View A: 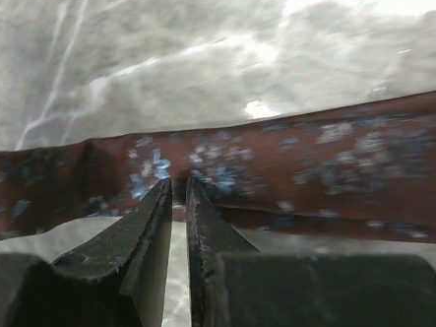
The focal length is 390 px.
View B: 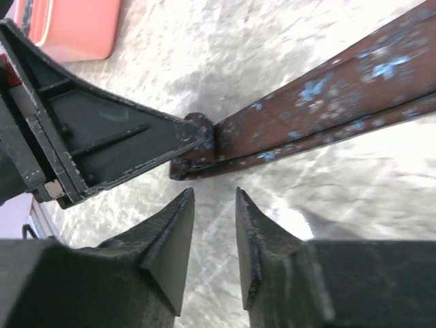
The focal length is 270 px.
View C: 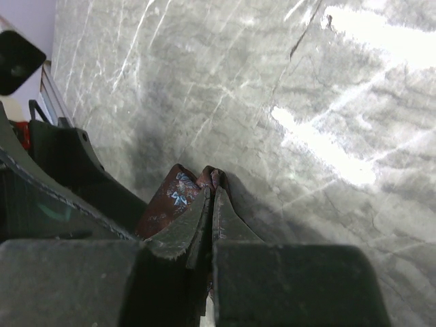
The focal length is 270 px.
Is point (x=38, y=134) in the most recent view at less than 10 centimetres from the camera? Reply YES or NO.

NO.

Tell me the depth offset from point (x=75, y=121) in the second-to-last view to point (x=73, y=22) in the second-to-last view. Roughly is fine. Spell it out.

Eighteen centimetres.

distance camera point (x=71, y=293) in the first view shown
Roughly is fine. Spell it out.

Five centimetres.

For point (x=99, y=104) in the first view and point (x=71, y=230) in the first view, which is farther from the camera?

Point (x=71, y=230) in the first view.

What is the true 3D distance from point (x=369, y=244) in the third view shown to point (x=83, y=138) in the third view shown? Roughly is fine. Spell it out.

Twenty-two centimetres.

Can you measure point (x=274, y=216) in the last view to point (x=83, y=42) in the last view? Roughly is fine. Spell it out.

Thirty-seven centimetres.

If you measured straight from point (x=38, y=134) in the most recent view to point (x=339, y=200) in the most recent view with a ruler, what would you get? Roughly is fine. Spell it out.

Twenty centimetres.

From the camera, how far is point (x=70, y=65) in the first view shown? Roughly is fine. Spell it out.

Nineteen centimetres.

